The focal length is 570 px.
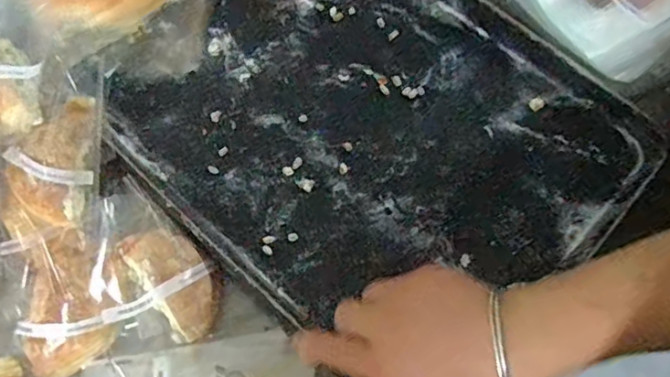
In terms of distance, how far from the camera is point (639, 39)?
610 millimetres

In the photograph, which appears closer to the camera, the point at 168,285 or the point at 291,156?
the point at 168,285

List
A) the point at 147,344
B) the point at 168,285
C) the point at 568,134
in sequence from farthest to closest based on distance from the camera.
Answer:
the point at 568,134 > the point at 147,344 > the point at 168,285

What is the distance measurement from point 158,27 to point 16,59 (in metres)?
0.16

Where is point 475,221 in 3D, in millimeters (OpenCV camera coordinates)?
(139, 33, 571)

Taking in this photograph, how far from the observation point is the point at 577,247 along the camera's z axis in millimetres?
561

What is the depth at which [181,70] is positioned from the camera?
2.050 ft

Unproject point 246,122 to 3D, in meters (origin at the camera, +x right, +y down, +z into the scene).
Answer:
(-0.095, -0.070, 0.604)

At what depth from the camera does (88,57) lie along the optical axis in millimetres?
612

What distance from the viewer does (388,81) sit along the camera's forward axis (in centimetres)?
62.4

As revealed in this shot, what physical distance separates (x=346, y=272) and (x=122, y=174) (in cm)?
23.1

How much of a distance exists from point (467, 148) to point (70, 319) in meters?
0.42

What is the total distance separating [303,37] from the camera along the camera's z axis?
64.5 cm

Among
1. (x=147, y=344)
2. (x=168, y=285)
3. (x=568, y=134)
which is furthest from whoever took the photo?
(x=568, y=134)

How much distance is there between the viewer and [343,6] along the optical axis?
65.7cm

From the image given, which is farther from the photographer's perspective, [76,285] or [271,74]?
[271,74]

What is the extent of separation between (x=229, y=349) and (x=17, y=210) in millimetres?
228

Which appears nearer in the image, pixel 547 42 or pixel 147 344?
pixel 147 344

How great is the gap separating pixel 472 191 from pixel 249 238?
0.752 ft

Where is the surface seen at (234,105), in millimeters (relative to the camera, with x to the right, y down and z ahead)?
(-109, -89, 611)

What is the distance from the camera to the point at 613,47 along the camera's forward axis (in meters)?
0.63

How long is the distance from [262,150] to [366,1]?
22.0 cm

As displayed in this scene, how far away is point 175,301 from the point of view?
493 mm
